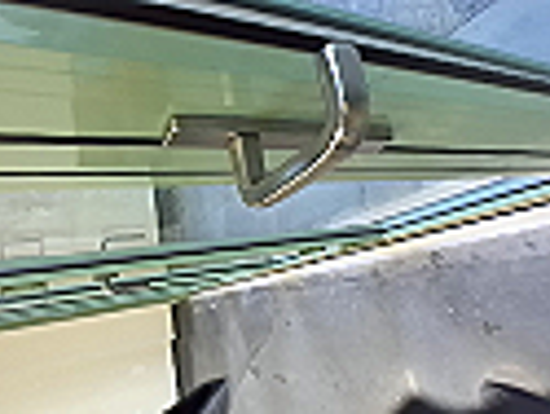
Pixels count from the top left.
Query: Where along the depth axis is the handle at (341, 116), counting from the camera? Use centimeters.
Result: 16.9 cm.
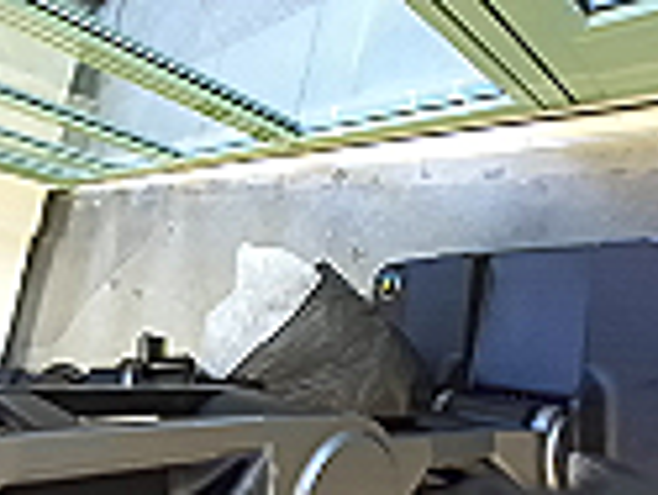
Query: Where along the depth axis is point (534, 202), counting from the camera? Use centimeters.
Result: 101.3 cm.
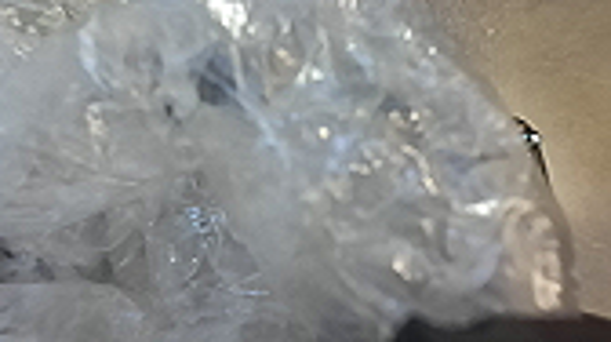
Query: Where along the depth axis is point (598, 325), counting from the camera? Use centimeters.
Result: 8.6 cm.
